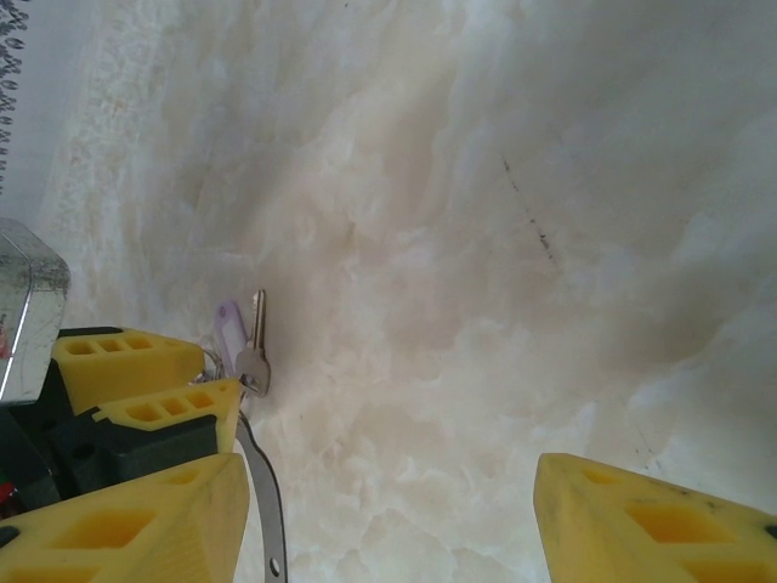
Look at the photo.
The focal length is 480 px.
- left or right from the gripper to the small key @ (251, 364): left
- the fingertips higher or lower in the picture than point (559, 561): higher
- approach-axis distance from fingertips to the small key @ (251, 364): 133 millimeters
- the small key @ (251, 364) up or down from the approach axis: down
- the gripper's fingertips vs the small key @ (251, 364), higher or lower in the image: lower
